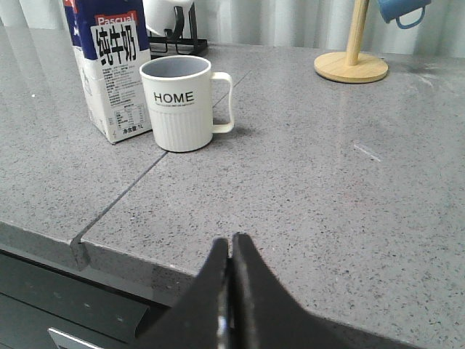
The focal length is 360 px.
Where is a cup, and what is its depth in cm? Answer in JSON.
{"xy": [176, 81], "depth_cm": 38.5}
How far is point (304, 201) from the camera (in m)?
0.356
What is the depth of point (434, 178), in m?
0.379
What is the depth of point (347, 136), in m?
0.457
